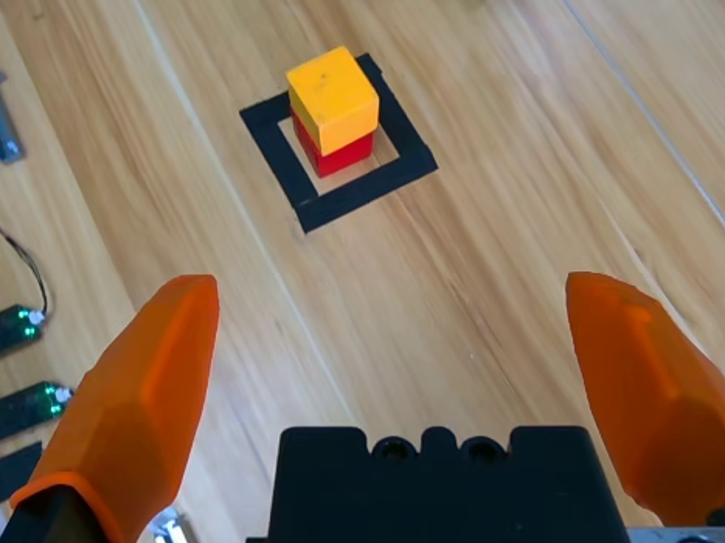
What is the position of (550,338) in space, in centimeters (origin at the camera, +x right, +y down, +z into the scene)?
(12.1, 4.3, 39.1)

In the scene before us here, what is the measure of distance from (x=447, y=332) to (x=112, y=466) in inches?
12.24

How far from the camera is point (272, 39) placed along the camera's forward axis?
439mm

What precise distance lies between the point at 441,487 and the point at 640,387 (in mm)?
56

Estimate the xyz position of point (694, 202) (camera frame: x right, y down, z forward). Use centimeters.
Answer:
(23.0, -4.8, 41.5)

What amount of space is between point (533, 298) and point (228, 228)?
20.5 cm

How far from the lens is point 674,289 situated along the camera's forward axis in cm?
40.0

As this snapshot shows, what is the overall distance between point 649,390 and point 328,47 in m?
0.39

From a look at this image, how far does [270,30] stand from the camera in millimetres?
441

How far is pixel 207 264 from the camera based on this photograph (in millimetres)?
398

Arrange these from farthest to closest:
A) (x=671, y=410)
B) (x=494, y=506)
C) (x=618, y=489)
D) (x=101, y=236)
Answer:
(x=101, y=236)
(x=618, y=489)
(x=671, y=410)
(x=494, y=506)

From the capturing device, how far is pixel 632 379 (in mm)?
114

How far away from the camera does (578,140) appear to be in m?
0.42

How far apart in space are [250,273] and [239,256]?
0.54 inches

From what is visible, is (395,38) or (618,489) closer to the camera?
(618,489)

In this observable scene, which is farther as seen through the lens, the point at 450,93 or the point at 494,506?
the point at 450,93

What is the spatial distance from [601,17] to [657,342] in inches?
16.31

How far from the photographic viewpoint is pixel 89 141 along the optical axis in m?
0.42

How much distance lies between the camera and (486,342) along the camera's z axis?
1.277ft

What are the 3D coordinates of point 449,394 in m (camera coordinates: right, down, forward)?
(0.054, 0.077, 0.381)

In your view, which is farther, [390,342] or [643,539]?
[390,342]

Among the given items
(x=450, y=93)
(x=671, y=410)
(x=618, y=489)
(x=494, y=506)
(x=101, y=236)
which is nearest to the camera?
(x=494, y=506)

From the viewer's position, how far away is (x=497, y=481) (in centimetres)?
7.5
